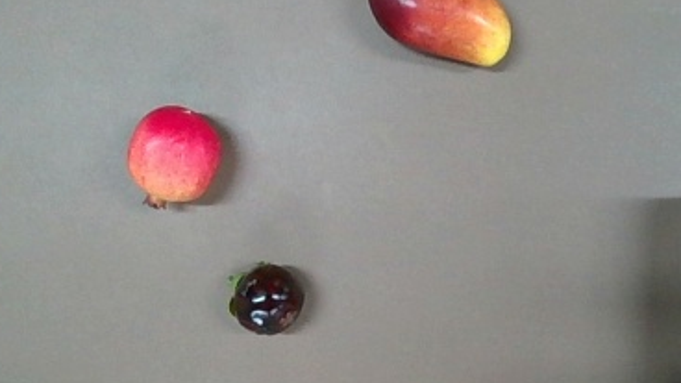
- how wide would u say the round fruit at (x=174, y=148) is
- 0.078 meters
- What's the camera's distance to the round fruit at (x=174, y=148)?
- 0.571 meters
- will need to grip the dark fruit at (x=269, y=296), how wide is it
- 0.059 meters
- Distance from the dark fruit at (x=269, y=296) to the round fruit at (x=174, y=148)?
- 0.141 meters
